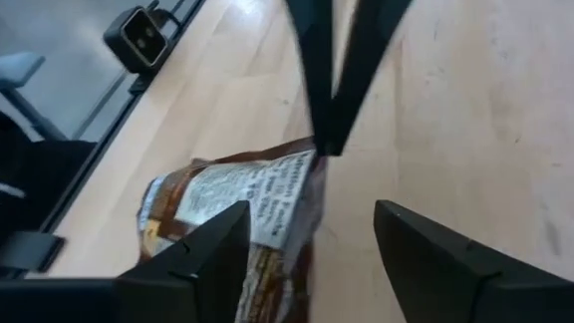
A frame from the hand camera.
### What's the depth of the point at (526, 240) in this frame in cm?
13.3 centimetres

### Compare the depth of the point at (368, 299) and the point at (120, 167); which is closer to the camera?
The point at (368, 299)

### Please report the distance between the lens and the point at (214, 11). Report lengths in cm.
36.8 centimetres

